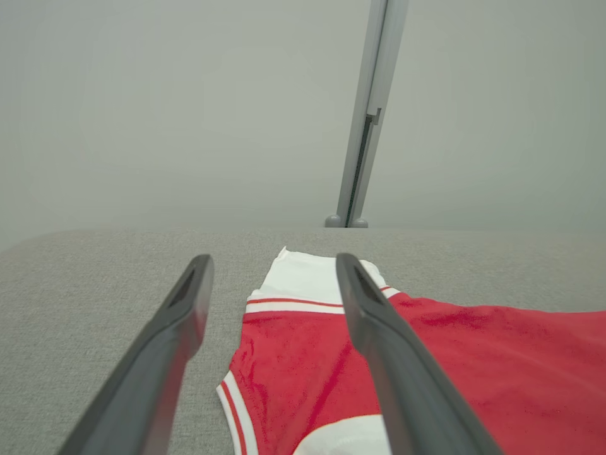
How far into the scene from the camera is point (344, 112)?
69.7 centimetres

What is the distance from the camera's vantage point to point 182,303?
0.077m

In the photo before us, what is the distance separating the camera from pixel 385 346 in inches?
2.85

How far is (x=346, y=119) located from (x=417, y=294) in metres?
0.483

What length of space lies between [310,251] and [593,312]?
316 millimetres

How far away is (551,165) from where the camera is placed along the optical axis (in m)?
0.789

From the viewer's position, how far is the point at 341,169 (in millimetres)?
759

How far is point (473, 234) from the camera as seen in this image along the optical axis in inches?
20.23

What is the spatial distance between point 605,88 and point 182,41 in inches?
36.11

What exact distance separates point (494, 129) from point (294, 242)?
0.594 m

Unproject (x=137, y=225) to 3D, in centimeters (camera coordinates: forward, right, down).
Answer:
(76.9, -42.5, -0.4)

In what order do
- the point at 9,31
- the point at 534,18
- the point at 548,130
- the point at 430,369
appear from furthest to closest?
1. the point at 548,130
2. the point at 534,18
3. the point at 9,31
4. the point at 430,369

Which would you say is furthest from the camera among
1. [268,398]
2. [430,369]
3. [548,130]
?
[548,130]

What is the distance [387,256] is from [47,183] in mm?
783

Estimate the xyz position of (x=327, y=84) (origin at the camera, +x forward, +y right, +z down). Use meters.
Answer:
(0.666, 0.052, -0.300)

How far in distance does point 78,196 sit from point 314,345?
2.429ft

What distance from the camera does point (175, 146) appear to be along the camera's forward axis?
68.9 cm

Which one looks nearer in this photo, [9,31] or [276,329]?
[276,329]

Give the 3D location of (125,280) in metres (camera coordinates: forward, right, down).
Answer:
(0.323, -0.194, 0.058)

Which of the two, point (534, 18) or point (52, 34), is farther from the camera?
point (534, 18)

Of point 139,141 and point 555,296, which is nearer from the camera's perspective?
point 555,296

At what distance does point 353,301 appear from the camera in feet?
0.287

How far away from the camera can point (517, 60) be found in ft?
2.188
